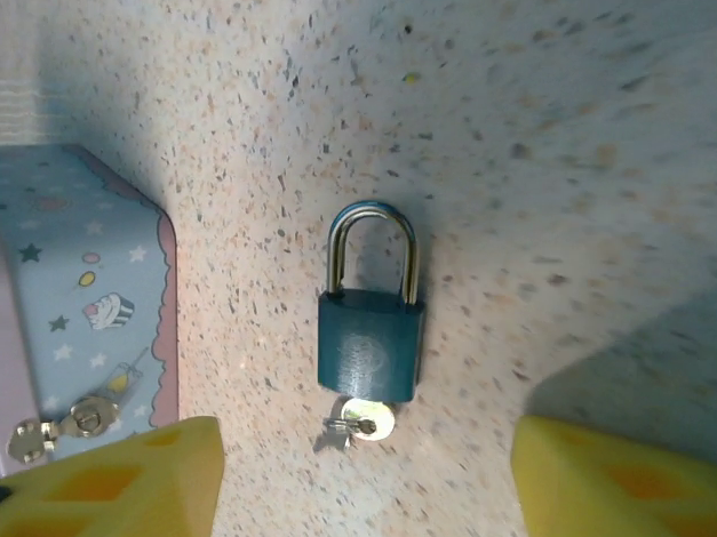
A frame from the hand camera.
(1) Find the depth of the padlock located at (x=371, y=358). I need it in inches. Number only.
Solution: 4
(2) Find the depth of the key located at (x=367, y=423). I need it in inches. Number only.
Solution: 5
(3) Find the depth of the point at (x=244, y=143). I need it in inches. Number only.
Solution: 6
(4) Find the depth of the point at (x=37, y=403). I need it in inches. Number only.
Solution: 7
(5) Find the depth of the point at (x=576, y=246). I need it in inches. Number only.
Solution: 3
(6) Find the depth of the point at (x=237, y=96). I need it in inches. Number only.
Solution: 5
(7) How far does the camera sit from the point at (x=535, y=305), in inches? Number only.
Solution: 3
(8) How far away does the point at (x=447, y=239) sit from the point where this was shot, in inches? Number only.
Solution: 4
